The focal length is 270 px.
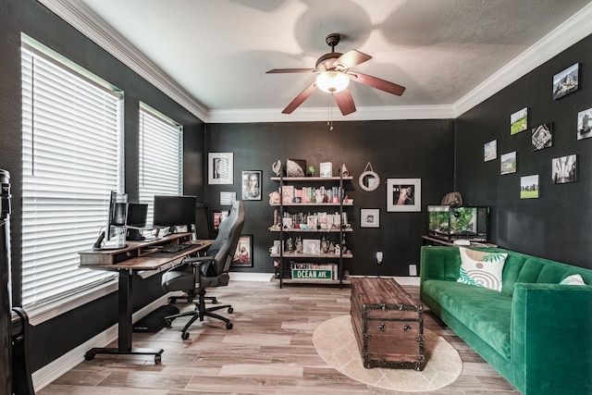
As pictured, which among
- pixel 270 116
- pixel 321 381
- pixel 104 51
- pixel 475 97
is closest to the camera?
pixel 321 381

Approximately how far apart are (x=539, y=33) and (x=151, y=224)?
4239mm

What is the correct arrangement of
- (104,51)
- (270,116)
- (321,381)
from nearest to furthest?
(321,381) < (104,51) < (270,116)

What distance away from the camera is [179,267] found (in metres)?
2.98

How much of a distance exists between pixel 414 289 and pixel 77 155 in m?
4.26

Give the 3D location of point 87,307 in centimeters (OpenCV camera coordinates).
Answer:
(-173, 91, 225)

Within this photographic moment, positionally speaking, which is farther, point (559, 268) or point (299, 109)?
point (299, 109)

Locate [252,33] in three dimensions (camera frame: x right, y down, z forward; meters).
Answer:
(-0.37, -1.42, 2.35)

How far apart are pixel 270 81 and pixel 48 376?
130 inches

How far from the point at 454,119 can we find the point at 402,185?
50.0 inches

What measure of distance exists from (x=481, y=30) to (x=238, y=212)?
2743 millimetres

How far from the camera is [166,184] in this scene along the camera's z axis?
346cm

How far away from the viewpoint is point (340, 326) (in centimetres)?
277

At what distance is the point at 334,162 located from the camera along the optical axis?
434 cm

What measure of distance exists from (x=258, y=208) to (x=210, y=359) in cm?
249

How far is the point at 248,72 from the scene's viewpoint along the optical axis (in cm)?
307

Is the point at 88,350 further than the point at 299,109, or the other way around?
the point at 299,109

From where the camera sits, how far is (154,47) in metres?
2.60

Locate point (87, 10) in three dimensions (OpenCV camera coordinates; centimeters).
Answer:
(-161, -144, 209)

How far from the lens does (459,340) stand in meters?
2.51

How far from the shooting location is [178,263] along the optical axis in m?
2.62

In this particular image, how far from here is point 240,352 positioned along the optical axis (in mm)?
2295

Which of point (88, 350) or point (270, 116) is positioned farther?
point (270, 116)
